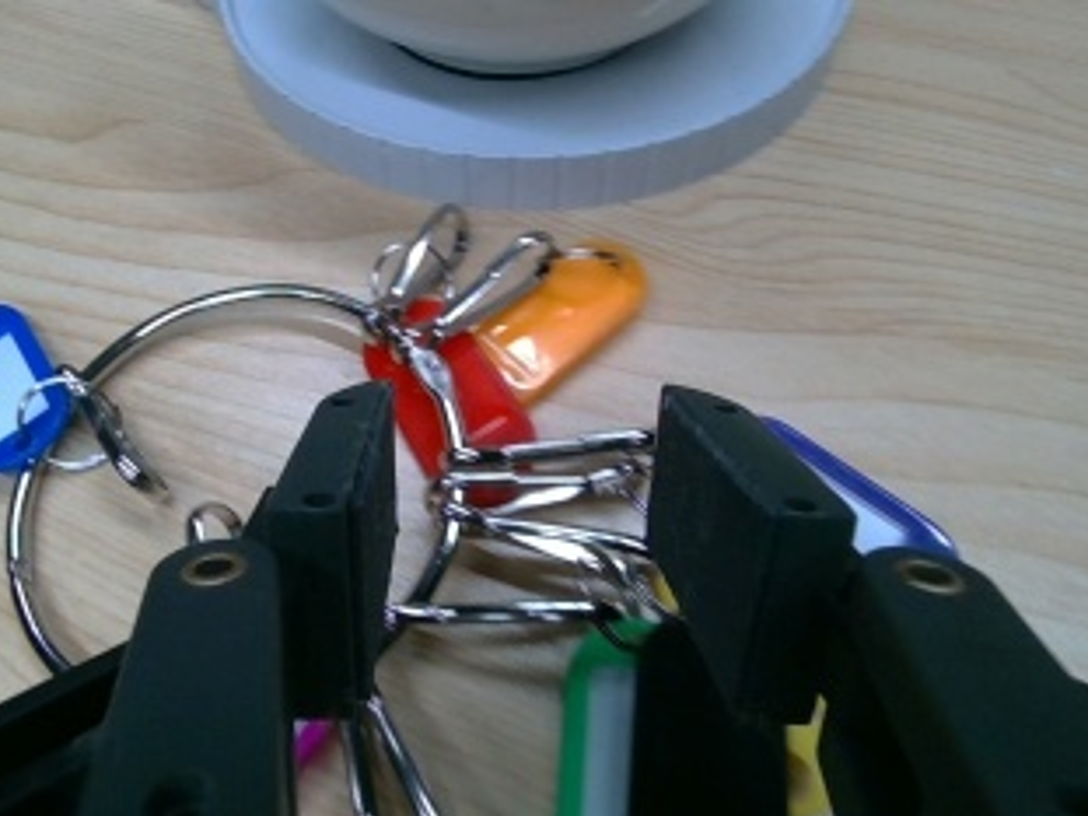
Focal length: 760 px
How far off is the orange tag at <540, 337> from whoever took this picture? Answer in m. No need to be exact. 0.15 m
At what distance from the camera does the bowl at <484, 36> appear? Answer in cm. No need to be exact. 15 cm
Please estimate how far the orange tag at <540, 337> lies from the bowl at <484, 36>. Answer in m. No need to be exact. 0.06 m
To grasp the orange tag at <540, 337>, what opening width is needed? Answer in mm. 16 mm
